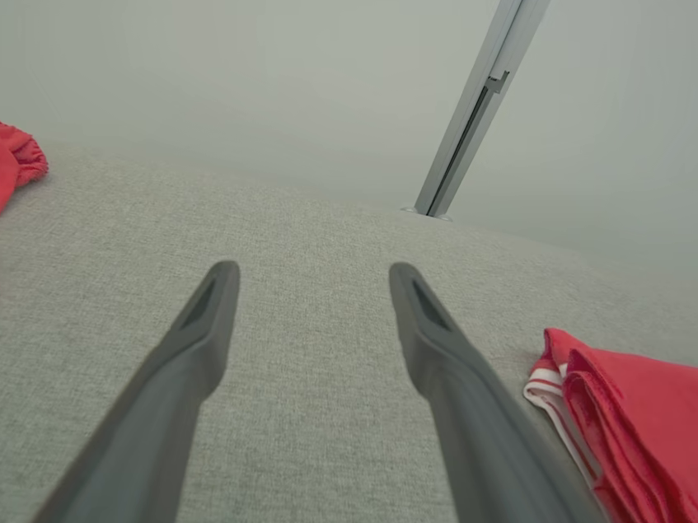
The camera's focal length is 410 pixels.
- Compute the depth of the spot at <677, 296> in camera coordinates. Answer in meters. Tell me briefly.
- It's about 0.440 m away.
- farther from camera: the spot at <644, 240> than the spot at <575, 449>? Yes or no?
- yes
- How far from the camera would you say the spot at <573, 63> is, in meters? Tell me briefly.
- The depth is 0.628 m.
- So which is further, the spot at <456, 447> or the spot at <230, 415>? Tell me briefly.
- That would be the spot at <230, 415>.
